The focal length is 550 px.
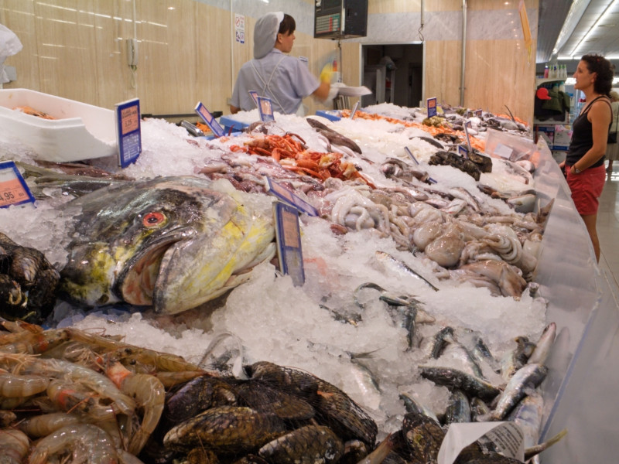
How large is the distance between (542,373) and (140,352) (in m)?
1.21

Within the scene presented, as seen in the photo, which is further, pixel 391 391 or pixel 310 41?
pixel 310 41

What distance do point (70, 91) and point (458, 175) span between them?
15.4ft

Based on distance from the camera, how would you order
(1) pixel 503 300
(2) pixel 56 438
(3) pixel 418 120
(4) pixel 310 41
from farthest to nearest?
(4) pixel 310 41 > (3) pixel 418 120 > (1) pixel 503 300 > (2) pixel 56 438

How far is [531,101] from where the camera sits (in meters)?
14.0

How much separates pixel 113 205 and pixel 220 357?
81cm

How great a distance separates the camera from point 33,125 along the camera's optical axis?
2848mm

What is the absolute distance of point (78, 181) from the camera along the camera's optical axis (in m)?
2.40

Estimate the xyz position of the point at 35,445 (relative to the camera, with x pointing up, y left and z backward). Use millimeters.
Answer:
(-372, 476, -958)

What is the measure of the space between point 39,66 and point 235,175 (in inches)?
159

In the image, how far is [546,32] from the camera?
23.3 meters

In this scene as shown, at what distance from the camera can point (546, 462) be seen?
1.38m

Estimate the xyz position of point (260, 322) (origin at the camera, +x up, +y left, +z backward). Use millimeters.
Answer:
(-310, 168, -1877)

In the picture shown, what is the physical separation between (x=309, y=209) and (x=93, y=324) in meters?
1.59

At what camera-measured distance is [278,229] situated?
217 centimetres

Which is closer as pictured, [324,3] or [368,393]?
[368,393]

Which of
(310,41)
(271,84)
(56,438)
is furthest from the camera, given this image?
(310,41)

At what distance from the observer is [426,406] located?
60.1 inches

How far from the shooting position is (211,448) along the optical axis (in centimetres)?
100

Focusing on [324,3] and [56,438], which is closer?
[56,438]

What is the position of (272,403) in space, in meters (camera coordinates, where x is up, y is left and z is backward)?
(-0.36, 0.08, -1.17)

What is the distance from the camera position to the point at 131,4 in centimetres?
756

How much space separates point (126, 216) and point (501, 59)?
1379 cm
